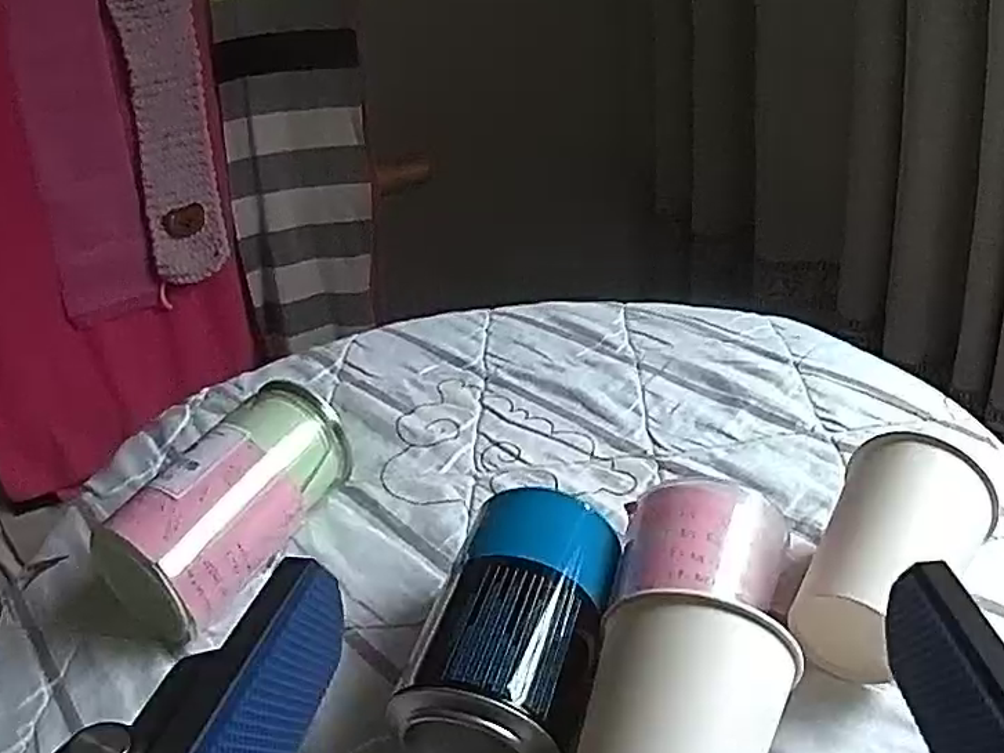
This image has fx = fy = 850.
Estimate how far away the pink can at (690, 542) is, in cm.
33.5
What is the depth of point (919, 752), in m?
0.276
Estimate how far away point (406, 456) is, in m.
0.458
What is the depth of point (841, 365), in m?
0.518
